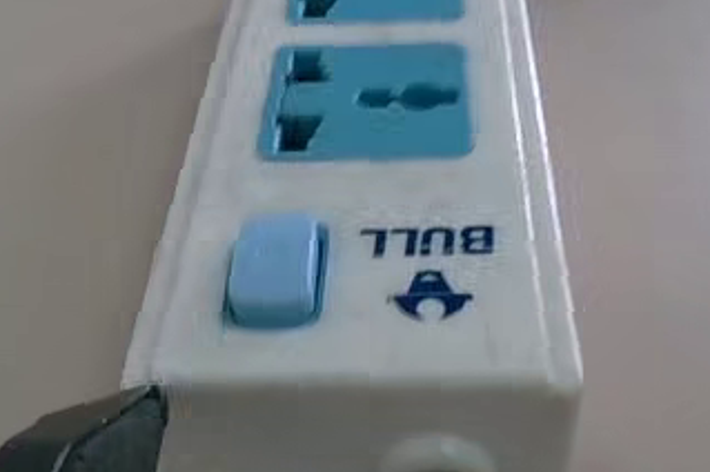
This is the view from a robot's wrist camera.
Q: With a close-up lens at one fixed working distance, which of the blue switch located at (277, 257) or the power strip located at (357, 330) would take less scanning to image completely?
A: the blue switch
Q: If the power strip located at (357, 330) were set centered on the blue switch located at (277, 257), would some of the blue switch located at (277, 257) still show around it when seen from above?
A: no
